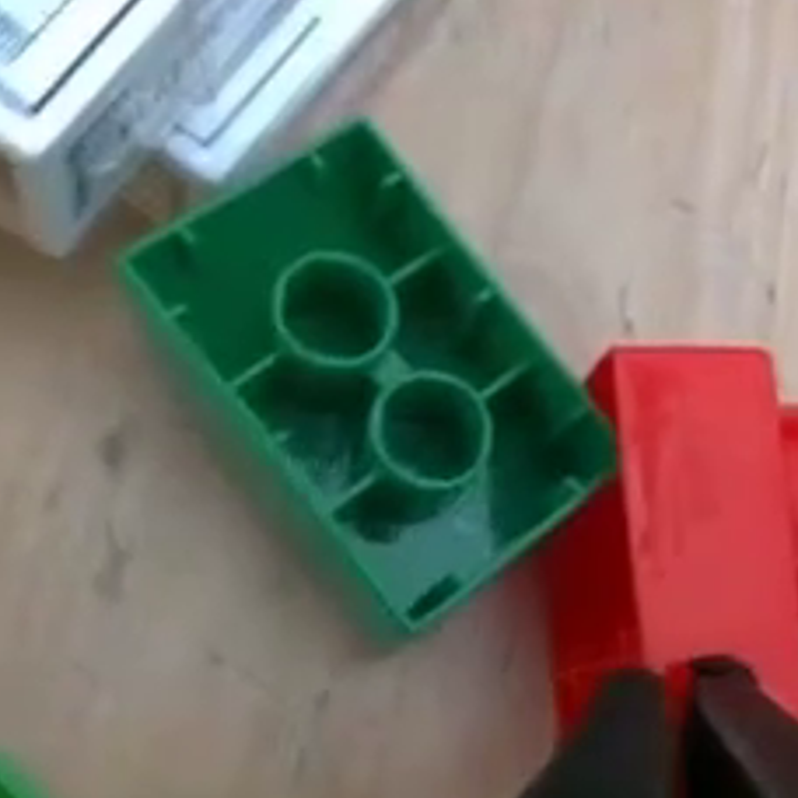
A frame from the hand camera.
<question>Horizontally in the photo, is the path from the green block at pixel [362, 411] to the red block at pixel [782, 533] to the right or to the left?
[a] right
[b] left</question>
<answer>[a]</answer>
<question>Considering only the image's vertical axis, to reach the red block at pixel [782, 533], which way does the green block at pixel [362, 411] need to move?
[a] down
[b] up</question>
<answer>[a]</answer>
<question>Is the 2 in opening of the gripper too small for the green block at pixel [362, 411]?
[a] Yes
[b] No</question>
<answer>[b]</answer>
